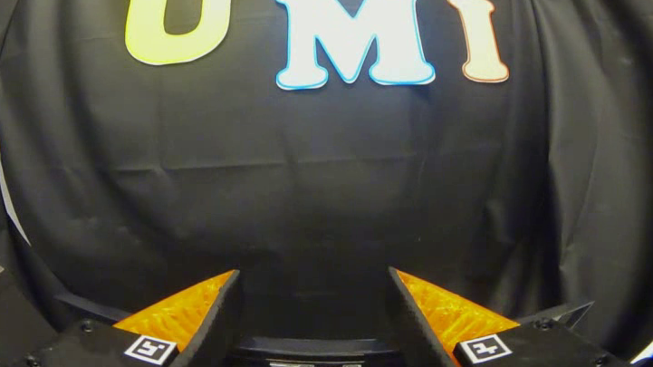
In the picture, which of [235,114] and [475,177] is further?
[475,177]

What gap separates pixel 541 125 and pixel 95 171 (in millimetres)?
1191

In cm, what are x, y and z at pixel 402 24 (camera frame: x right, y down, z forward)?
(18.2, -42.2, 58.7)

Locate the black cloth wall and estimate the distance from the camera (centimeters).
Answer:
[312,184], 68.0 centimeters

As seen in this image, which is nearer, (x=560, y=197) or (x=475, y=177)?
(x=560, y=197)

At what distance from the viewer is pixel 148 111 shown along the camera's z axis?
0.61 meters

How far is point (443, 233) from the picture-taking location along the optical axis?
29.68 inches

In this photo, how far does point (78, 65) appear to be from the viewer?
51.6 cm

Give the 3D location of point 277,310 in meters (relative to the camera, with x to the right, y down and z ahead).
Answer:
(-0.135, 0.416, 0.766)

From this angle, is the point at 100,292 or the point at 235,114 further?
the point at 100,292

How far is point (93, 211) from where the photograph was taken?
641 millimetres

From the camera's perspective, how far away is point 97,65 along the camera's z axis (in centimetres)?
53.8

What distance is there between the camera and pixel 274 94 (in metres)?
0.63

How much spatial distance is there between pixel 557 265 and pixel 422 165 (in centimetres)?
48.5

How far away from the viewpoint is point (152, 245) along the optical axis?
693mm

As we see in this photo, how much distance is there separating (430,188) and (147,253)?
0.78m

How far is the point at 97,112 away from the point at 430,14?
2.963 feet

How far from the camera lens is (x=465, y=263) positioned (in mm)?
803
